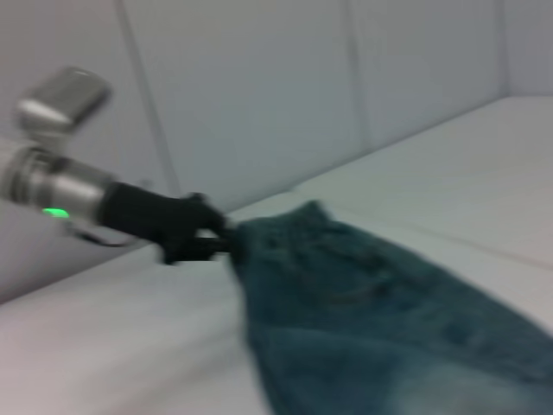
Straight-line distance, the shorts near <363, 311> to point <403, 74> (inches)? Just the number.
Answer:
25.0
I'd like to know the distance between point <141, 59> and point <326, 186>. In inches, please. Just the number.
Answer:
14.1
What distance separates the shorts near <363, 311> from the camera (inches)? Just the number.
Answer:
18.8
50 inches — is point <102, 323> closer than that to the camera? Reply YES or NO.
Answer:
YES
Along the viewing direction, how far away is point <141, 59> (inches)? Just the number.
Answer:
30.3
Could you estimate how much farther point <326, 186> is from the camera than point <472, 217> (inches)? Just the number.
Answer:
10.1
